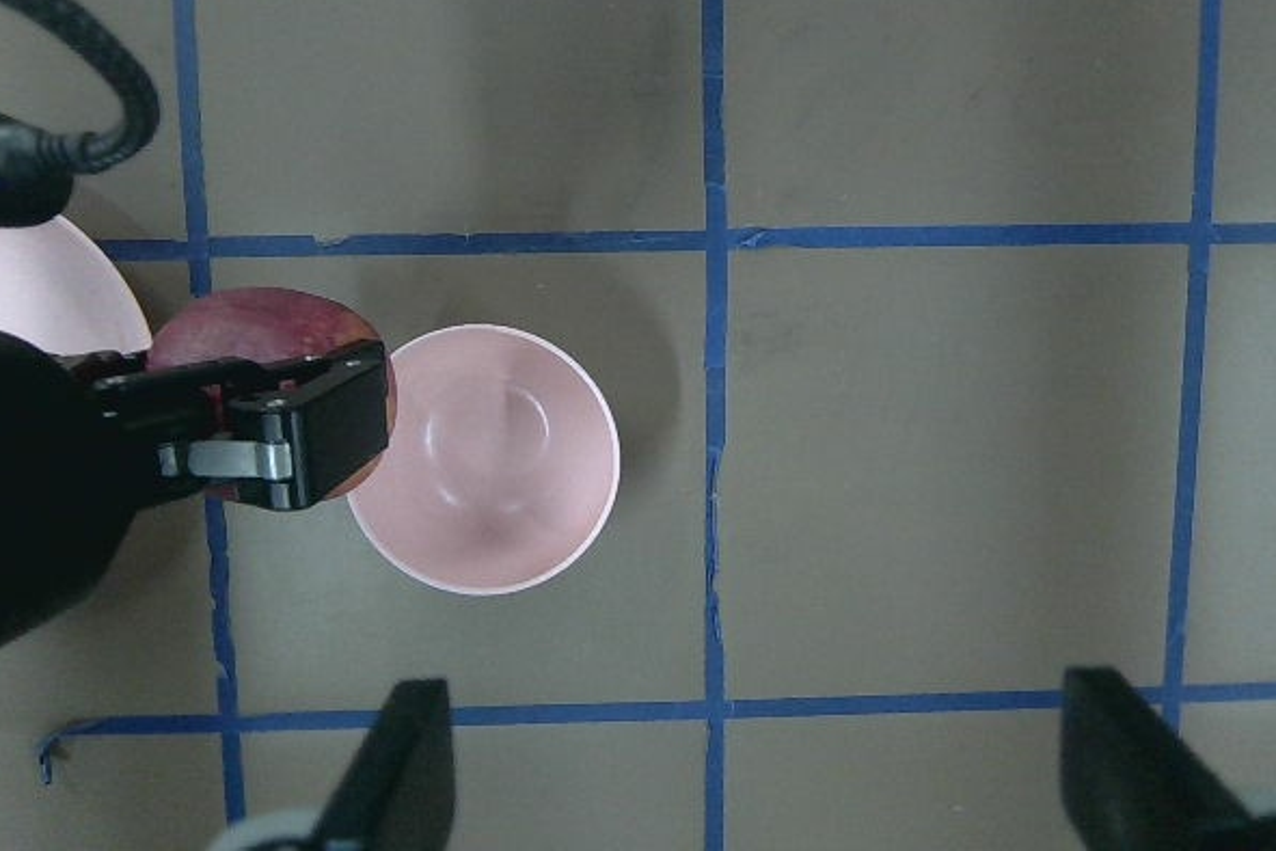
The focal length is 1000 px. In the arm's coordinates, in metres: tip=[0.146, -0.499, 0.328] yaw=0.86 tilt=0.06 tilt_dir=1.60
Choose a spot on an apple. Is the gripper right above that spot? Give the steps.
Apple: pixel (266, 322)
Where the gripper would land: (677, 410)
Error right in the image ≈ -0.128 m
Error up in the image ≈ 0.056 m
Image right, in the arm's axes = (cos(yaw), sin(yaw)) = (cos(0.86), sin(0.86)) = (0.652, 0.758)
Image up, in the arm's axes = (-sin(yaw), cos(yaw)) = (-0.758, 0.652)
Move = error right × image right + error up × image up = -0.128 × (0.652, 0.758) + 0.056 × (-0.758, 0.652) = (-0.126, -0.061) m
Goal = tip + move = (0.146, -0.499) + (-0.126, -0.061) = (0.020, -0.560) m
Length of the move = √((-0.126)² + (-0.061)²) = 0.140 m
Lined up (within 0.02 m)? 0.140 ≥ 0.02, so no
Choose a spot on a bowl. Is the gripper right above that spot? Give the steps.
Bowl: pixel (491, 489)
Where the gripper would land: (677, 410)
Error right in the image ≈ -0.093 m
Error up in the image ≈ -0.036 m
Image right, in the arm's axes = (cos(yaw), sin(yaw)) = (cos(0.86), sin(0.86)) = (0.652, 0.758)
Image up, in the arm's axes = (-sin(yaw), cos(yaw)) = (-0.758, 0.652)
Move = error right × image right + error up × image up = -0.093 × (0.652, 0.758) + (-0.036) × (-0.758, 0.652) = (-0.033, -0.094) m
Goal = tip + move = (0.146, -0.499) + (-0.033, -0.094) = (0.113, -0.593) m
Length of the move = √((-0.033)² + (-0.094)²) = 0.100 m
Lined up (within 0.02 m)? 0.100 ≥ 0.02, so no
